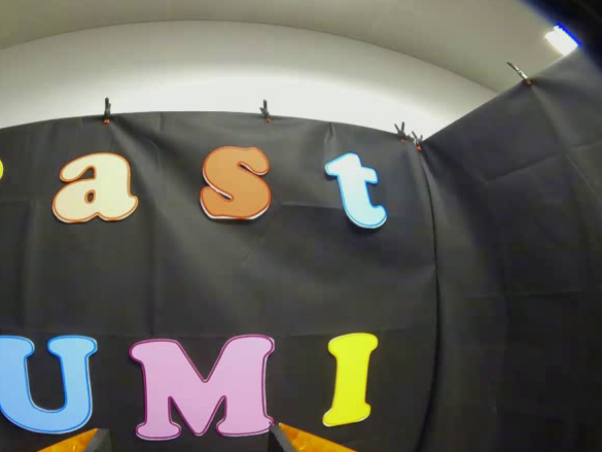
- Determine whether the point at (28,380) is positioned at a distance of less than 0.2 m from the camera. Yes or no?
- No.
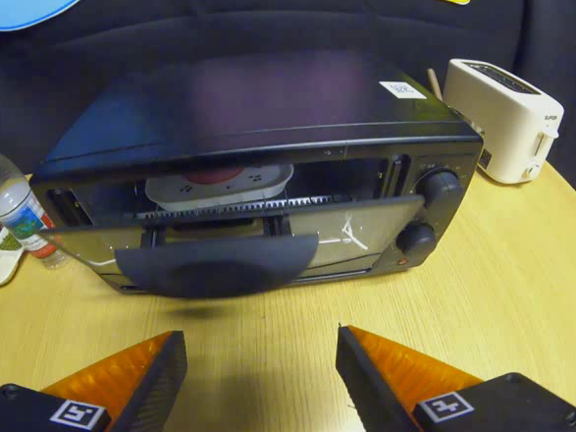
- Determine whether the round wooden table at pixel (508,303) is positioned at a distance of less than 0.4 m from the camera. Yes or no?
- Yes.
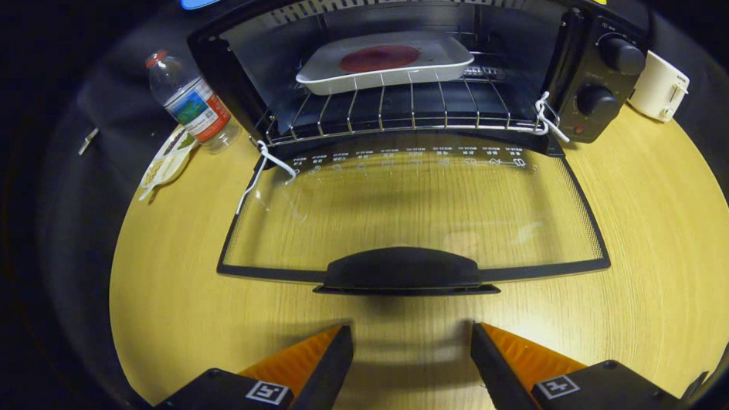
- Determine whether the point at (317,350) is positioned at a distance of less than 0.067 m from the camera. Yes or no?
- No.
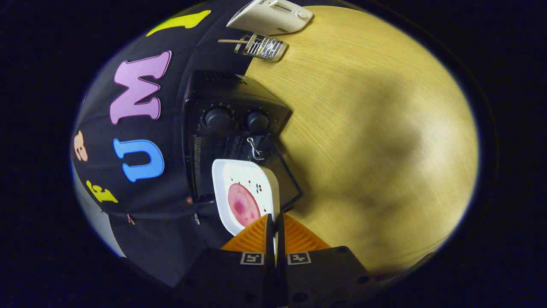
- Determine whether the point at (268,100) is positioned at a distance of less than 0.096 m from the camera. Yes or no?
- No.
